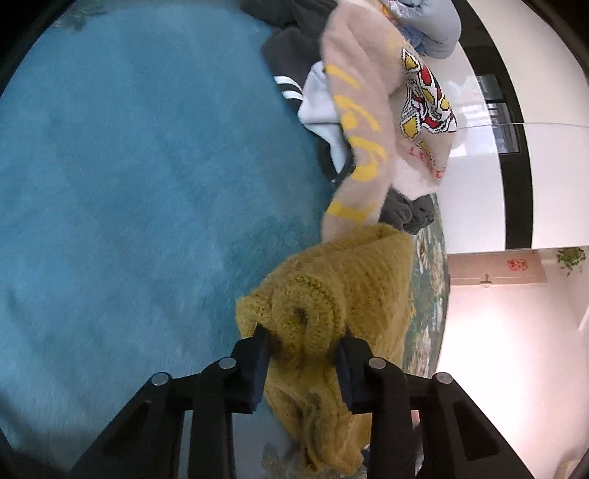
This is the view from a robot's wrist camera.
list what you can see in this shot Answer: black gripper fingers, mustard-brown cloth, beige printed fabric, other dark and grey cloths, blue surface, white walls
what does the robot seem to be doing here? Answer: Picking up or sorting cloth items
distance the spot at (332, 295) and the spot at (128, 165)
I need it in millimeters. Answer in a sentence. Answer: They're about 139 mm apart.
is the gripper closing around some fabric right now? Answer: Yes, there's bunched-up fabric between its fingers.
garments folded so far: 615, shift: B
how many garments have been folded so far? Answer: 615 garments have been folded so far.
